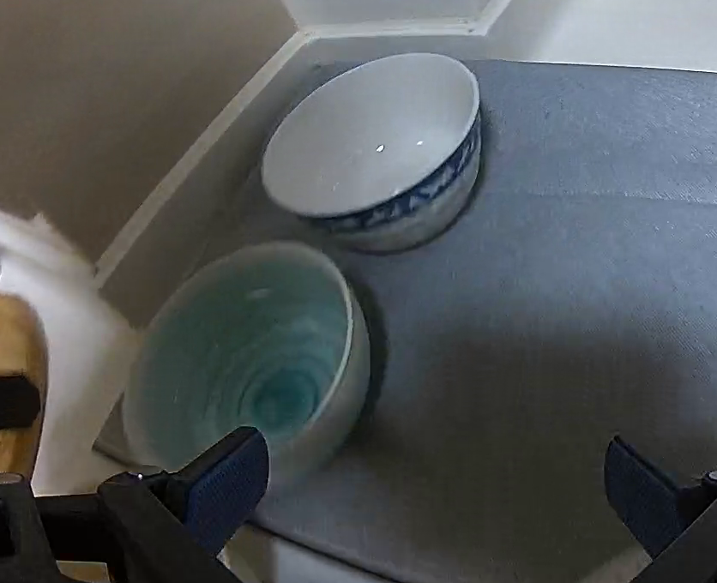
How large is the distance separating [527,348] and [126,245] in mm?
239

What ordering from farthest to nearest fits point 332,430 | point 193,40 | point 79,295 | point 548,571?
point 79,295 > point 193,40 > point 332,430 > point 548,571

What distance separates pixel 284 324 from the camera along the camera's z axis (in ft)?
1.020

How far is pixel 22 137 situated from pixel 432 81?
22.3 cm

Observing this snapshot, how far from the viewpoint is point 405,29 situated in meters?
0.378

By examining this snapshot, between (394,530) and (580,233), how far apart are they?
156mm

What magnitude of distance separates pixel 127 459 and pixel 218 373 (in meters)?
0.074

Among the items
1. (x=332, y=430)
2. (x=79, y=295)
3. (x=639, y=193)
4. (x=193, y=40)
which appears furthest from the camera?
(x=79, y=295)

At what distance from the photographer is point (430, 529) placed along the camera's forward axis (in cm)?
23.2

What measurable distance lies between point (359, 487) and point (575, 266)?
5.27 inches

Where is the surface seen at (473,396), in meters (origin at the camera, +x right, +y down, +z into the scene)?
(0.047, 0.043, 0.259)

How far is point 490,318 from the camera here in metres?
0.279

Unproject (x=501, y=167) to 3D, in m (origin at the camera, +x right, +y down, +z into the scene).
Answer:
(0.074, -0.065, 0.330)

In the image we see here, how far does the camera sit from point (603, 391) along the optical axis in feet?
0.768

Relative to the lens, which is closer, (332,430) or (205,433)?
(332,430)

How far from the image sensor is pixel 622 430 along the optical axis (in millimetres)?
220

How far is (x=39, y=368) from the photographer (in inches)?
16.37

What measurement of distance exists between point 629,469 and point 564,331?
0.508 feet

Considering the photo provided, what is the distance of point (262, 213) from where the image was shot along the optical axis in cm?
39.3

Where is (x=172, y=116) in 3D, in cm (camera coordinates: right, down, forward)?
(-11.7, -10.8, 38.1)

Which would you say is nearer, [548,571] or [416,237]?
[548,571]

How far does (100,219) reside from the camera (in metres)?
0.361

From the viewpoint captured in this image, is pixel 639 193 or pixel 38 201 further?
pixel 38 201
